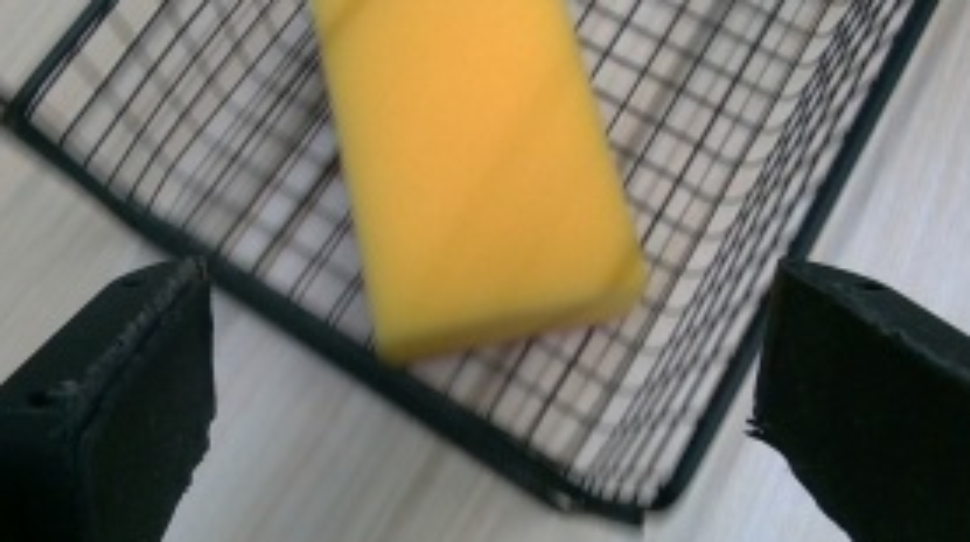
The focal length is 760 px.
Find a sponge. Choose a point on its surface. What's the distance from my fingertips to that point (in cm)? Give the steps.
Where the fingertips would meet: pixel (489, 295), depth ≈ 11.2 cm
Sponge: pixel (477, 148), depth ≈ 19.1 cm
Forward = object depth - fingertip depth = 19.1 - 11.2 = 7.9 cm
Right of the fingertips ≈ 0.5 cm
Down from the fingertips ≈ -3.2 cm
Straight-line distance = √(forward² + right² + down²) = √(7.9² + 0.5² + (-3.2)²) = 8.5 cm
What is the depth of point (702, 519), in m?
0.200
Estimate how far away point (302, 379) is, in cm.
21.2
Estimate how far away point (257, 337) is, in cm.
21.6
